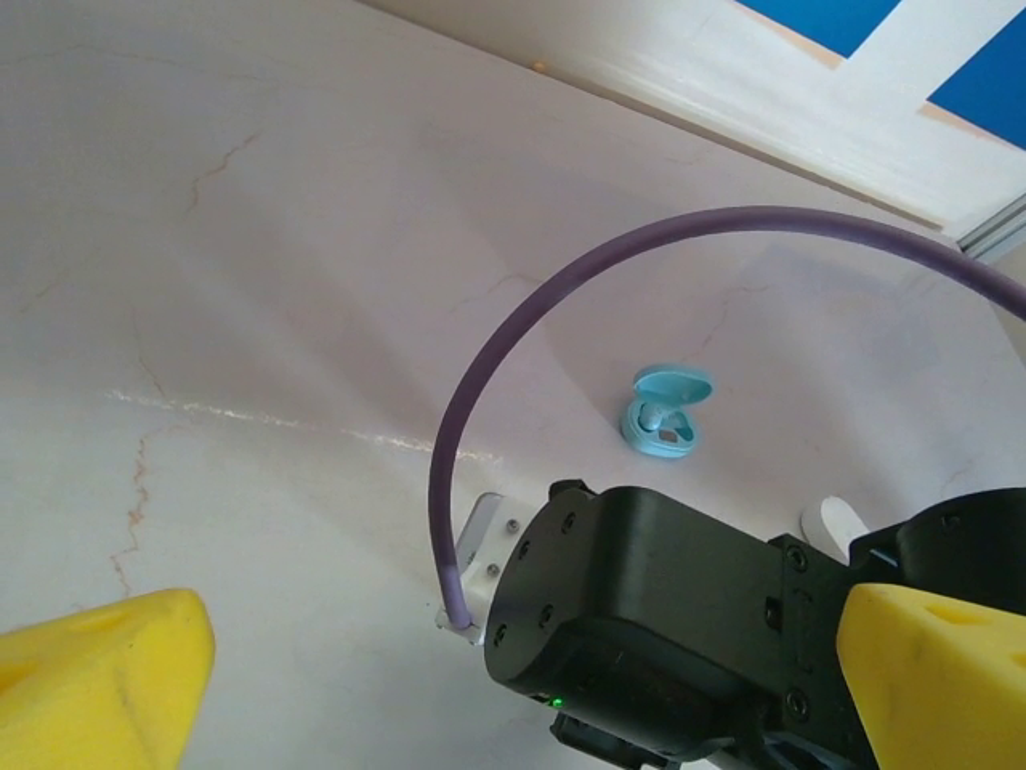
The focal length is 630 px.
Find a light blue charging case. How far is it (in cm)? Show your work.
Pixel: (658, 425)
Endpoints: (653, 454), (679, 366)
Size in pixels = sqrt((679 - 653)^2 + (454 - 366)^2) = 92 px
Actual size ≈ 6.3 cm
Depth = focal length * actual size / size in pixels = 630 * 6.3 / 92 = 43.1 cm
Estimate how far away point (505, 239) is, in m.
0.504
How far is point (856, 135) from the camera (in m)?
0.784
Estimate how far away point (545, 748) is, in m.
0.323
